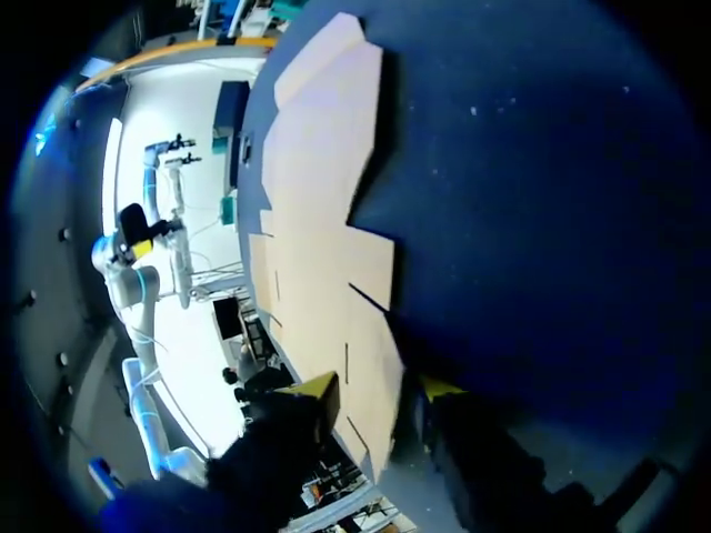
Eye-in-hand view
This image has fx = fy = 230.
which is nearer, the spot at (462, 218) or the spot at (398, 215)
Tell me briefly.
The spot at (462, 218) is in front.
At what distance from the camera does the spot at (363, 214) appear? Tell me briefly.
Around 12.9 cm.
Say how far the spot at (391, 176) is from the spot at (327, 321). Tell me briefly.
I'd say 13.2 cm.
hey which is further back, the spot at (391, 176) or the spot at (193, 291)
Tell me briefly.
The spot at (193, 291) is the more distant one.
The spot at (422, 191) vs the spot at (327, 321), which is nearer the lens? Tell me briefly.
Pretty sure it's the spot at (422, 191).
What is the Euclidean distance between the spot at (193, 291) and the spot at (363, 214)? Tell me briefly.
Around 194.8 cm.
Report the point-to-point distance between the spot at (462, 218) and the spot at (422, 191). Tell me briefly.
Close to 2.3 cm.
